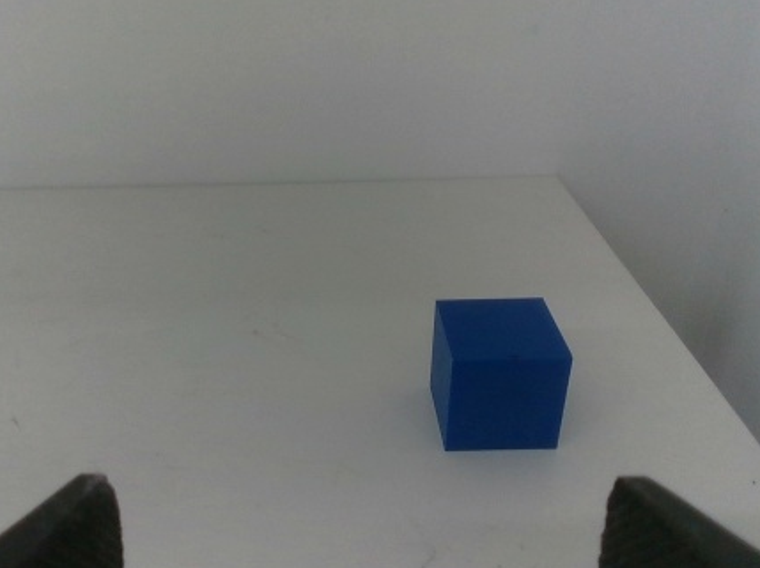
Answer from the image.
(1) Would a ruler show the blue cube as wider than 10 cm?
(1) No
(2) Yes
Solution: (1) No
